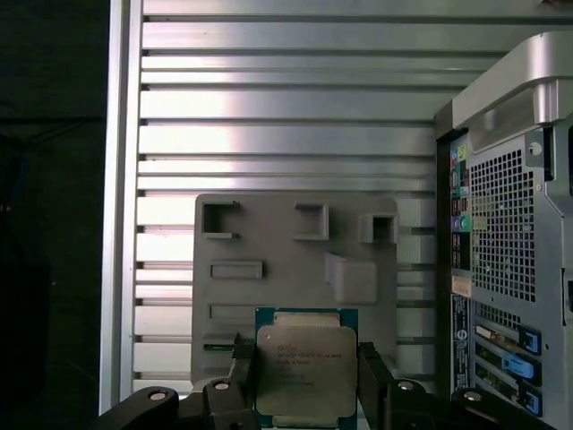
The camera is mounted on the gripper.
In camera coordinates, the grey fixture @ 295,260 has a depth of 0.38 meters.
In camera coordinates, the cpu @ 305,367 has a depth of 0.15 meters.
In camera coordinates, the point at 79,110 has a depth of 1.24 meters.
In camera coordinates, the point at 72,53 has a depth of 1.25 meters.
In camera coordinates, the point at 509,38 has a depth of 0.40 meters.
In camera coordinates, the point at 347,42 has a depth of 0.40 meters.
